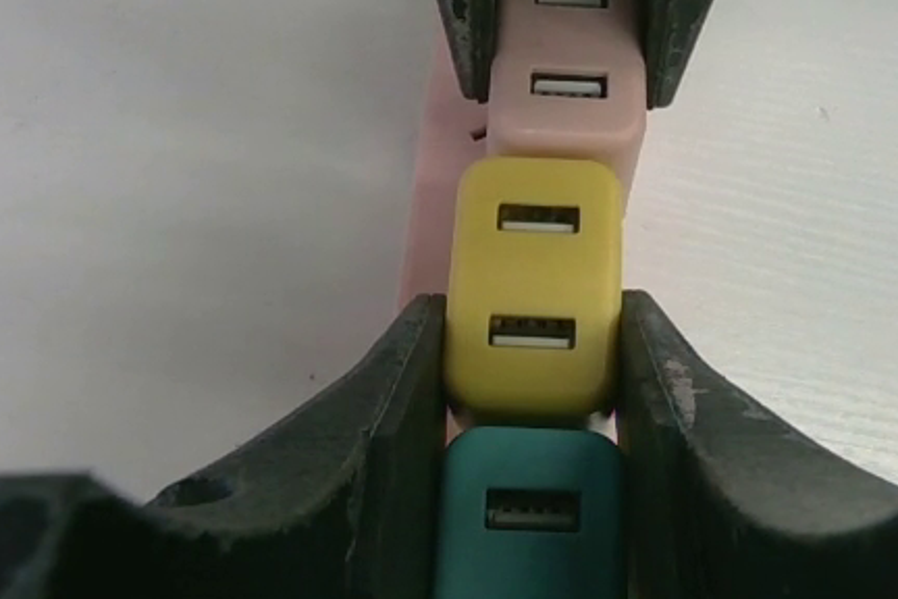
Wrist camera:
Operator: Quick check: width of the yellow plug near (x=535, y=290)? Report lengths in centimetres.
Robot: 2.5 cm
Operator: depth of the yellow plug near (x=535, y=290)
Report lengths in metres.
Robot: 0.130 m
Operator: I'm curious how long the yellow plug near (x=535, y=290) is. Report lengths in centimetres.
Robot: 3.9 cm
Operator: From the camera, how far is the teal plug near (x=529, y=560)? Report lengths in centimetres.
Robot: 11.3 cm
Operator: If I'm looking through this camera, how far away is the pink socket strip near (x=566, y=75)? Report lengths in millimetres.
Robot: 145 mm
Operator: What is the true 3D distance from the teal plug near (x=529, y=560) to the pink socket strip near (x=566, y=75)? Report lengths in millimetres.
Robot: 73 mm
